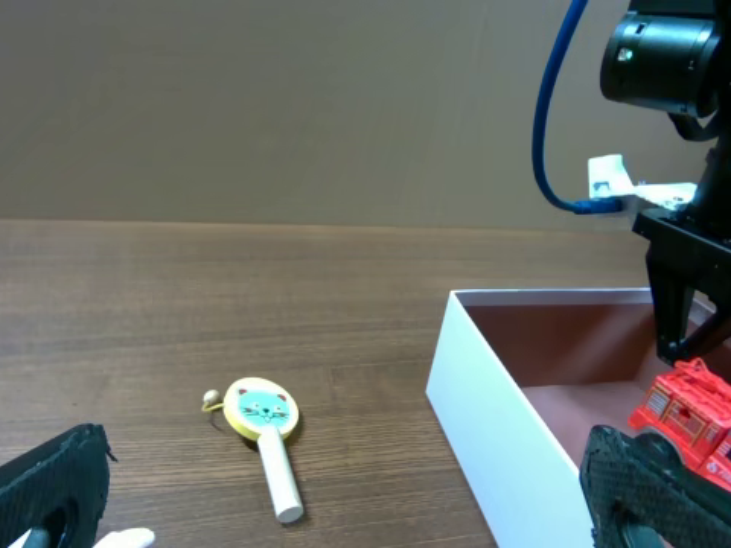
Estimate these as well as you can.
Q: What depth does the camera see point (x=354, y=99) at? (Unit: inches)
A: roughly 21.9 inches
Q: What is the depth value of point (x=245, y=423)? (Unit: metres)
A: roughly 0.297 metres
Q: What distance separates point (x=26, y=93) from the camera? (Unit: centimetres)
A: roughly 47.9 centimetres
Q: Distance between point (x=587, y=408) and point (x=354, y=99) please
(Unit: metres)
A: roughly 0.391 metres
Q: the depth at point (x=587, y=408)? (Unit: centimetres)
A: roughly 37.9 centimetres
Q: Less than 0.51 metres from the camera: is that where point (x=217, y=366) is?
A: yes
